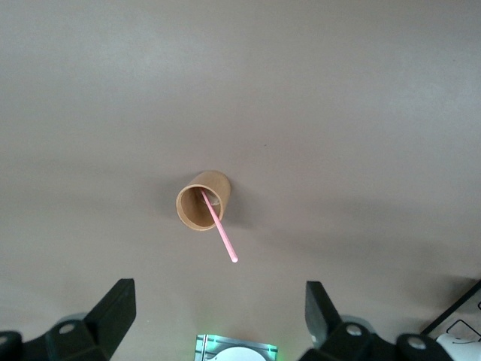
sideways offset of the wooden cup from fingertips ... Left: 3 inches.
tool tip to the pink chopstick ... 11 inches.
